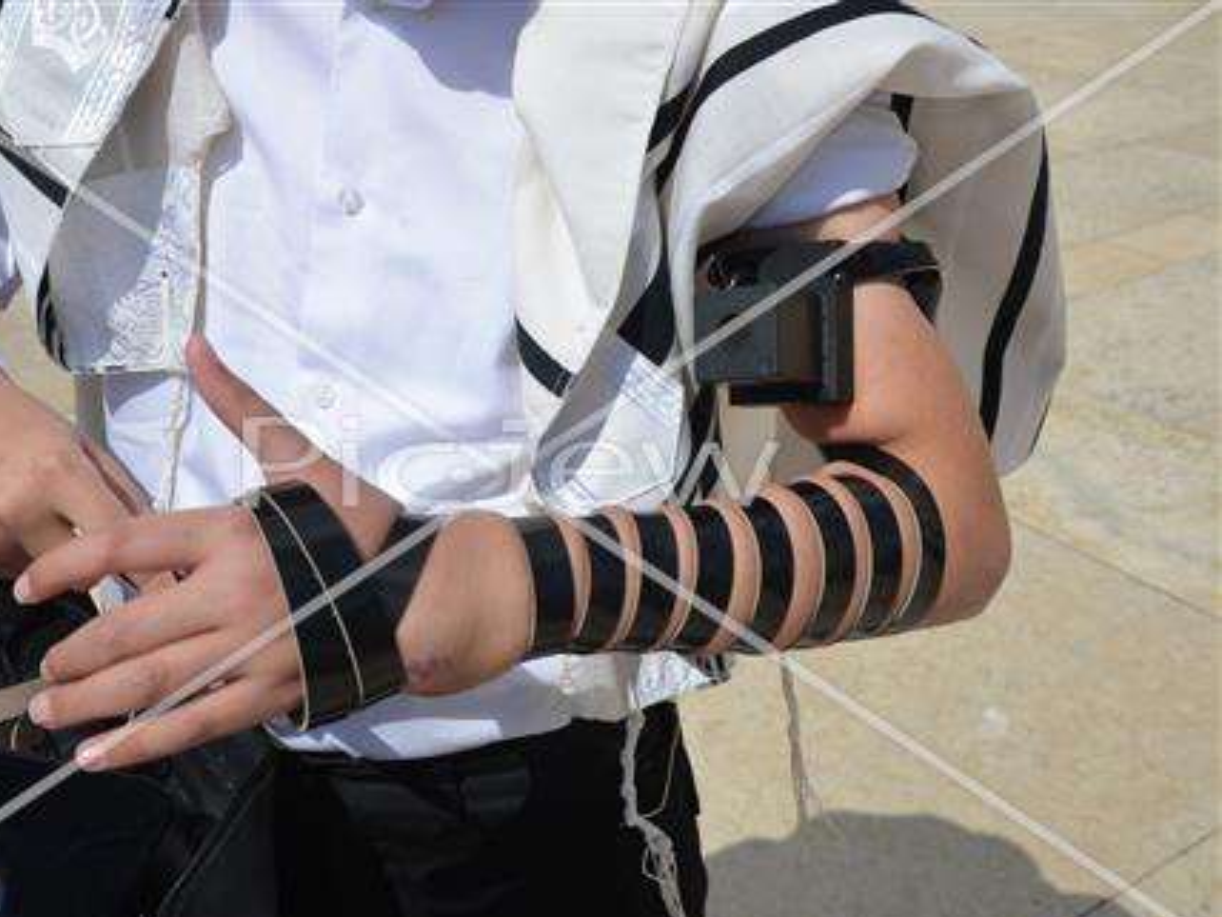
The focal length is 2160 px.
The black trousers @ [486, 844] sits 108.7 centimetres from the camera.
